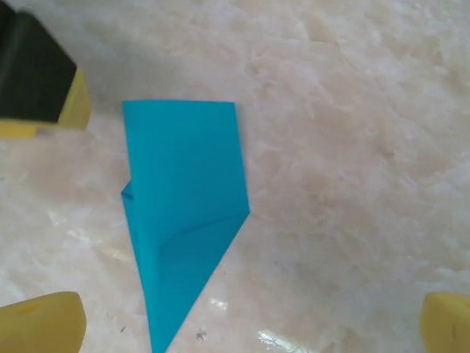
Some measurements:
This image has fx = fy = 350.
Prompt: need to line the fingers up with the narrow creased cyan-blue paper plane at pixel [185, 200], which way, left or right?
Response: Confirmed: left.

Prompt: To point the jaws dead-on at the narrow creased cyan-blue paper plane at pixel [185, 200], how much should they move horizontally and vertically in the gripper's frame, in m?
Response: You'd move 0.052 meters to the left and 0.061 meters down.

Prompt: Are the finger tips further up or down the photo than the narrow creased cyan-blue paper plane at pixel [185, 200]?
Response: The finger tips are further down in the photo.

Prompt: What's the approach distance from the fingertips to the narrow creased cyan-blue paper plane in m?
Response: Estimated 0.169 meters.

